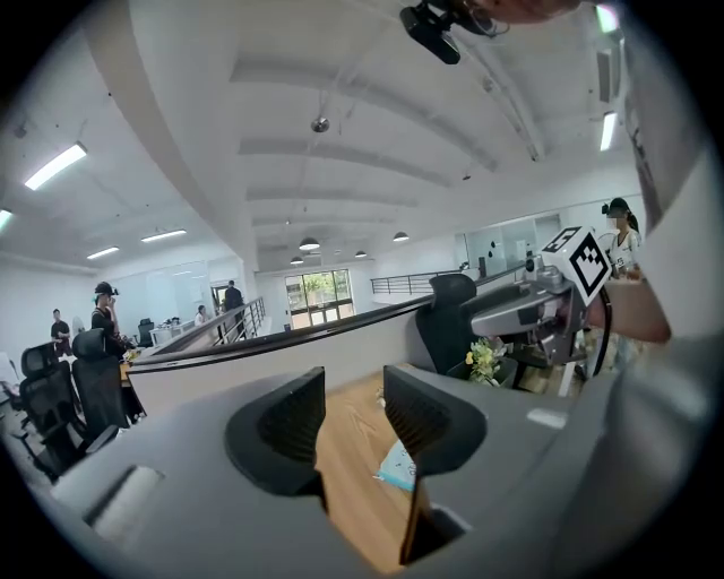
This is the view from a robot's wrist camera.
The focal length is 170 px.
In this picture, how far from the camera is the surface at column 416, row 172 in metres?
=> 3.84 m
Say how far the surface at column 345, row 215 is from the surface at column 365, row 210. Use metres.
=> 0.73 m
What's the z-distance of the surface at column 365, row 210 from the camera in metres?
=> 5.64 m
